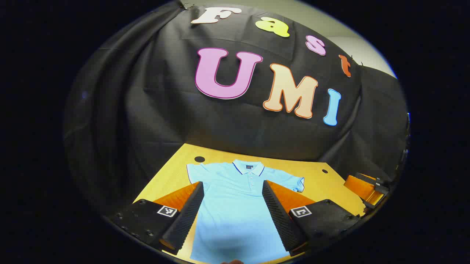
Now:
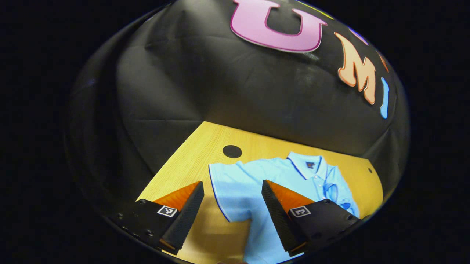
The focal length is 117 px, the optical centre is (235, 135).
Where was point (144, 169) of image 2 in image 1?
[143, 177]
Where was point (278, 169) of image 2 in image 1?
[223, 168]
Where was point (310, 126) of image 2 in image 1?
[250, 142]
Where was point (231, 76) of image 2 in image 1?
[197, 118]
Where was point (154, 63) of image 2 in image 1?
[153, 107]
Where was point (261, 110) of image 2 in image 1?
[216, 136]
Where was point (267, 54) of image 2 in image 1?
[215, 103]
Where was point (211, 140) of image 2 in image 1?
[187, 154]
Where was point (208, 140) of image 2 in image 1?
[186, 154]
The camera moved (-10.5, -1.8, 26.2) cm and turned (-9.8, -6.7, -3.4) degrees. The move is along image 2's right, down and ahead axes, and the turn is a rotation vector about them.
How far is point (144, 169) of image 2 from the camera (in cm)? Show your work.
Match in image 1: (143, 177)
Lens distortion: too large to triangulate
Depth by eye ~ 46.0 cm
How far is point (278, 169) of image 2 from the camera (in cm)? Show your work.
Match in image 1: (223, 168)
Lens distortion: too large to triangulate
Depth by eye ~ 25.9 cm
